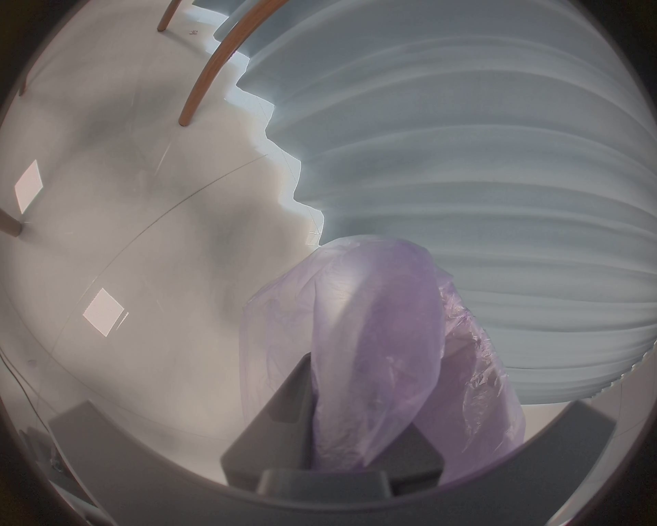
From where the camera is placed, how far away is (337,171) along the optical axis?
473 millimetres

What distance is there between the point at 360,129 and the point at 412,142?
0.435 feet

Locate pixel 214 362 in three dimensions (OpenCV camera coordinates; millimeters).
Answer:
(-298, 256, 376)

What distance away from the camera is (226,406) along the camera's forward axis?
0.381 meters

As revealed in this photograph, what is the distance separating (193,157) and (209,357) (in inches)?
19.40

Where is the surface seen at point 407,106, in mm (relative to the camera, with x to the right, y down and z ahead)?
(164, -330, 277)

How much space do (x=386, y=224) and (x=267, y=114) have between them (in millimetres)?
536

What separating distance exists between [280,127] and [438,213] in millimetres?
504

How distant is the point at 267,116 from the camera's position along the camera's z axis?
0.461m

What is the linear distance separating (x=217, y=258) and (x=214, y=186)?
0.592 feet

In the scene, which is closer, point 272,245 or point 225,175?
point 225,175

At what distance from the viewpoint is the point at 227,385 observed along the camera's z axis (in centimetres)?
39.7

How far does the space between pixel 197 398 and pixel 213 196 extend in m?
0.514

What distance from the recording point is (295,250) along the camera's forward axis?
622 millimetres

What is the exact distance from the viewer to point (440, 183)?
12.92 inches

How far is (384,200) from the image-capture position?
0.494 meters

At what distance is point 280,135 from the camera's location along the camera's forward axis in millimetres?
430

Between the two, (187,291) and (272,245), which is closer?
(187,291)

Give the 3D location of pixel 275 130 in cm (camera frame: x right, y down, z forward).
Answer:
(-14.9, -37.8, 41.9)

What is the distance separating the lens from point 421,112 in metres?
0.279

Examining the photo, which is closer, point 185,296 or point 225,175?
point 185,296
